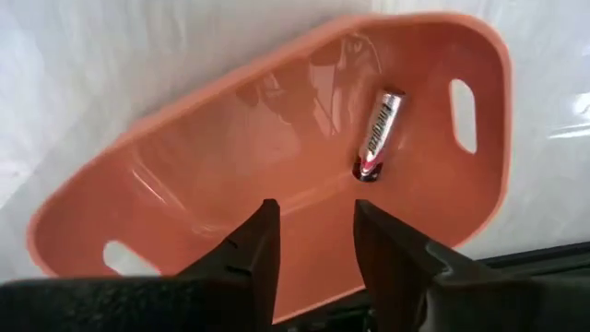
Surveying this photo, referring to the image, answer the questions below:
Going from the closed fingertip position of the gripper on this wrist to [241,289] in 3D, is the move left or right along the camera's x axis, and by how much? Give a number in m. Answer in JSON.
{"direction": "left", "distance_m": 0.019}

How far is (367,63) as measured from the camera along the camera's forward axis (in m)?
0.15

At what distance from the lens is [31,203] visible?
167mm

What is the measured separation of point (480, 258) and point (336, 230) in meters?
0.17

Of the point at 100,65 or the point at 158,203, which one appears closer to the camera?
the point at 100,65

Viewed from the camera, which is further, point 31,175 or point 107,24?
point 31,175

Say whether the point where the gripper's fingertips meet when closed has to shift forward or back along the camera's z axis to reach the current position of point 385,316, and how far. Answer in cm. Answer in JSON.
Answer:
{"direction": "back", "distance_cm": 2.7}

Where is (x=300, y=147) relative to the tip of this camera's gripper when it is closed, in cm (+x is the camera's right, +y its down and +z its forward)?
(-0.7, -2.9, 6.5)

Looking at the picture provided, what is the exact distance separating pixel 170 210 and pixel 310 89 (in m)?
0.11

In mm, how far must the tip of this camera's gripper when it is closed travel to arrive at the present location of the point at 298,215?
90

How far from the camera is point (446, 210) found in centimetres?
15.9

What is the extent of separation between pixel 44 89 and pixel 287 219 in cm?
14.3

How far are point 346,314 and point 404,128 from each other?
17.4 centimetres

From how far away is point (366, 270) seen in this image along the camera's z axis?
96 mm

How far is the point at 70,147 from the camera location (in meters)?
0.15

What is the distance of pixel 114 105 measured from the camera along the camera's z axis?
142 mm

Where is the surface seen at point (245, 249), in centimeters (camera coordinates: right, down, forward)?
(-1.1, 1.9, 6.9)

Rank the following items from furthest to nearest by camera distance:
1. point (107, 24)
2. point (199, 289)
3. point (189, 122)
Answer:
point (189, 122) > point (107, 24) > point (199, 289)

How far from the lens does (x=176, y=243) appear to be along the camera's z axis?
0.18 m

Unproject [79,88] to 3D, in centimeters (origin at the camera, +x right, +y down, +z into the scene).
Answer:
(-9.7, -3.5, 13.5)

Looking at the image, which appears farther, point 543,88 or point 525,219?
point 525,219

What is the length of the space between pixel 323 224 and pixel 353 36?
11.0 centimetres

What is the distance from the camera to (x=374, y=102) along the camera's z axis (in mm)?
164

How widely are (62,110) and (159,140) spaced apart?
4.4 cm

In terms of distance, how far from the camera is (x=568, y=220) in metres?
0.26

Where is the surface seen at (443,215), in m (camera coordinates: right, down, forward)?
(0.079, 0.026, 0.159)

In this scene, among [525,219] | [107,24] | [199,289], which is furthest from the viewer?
[525,219]
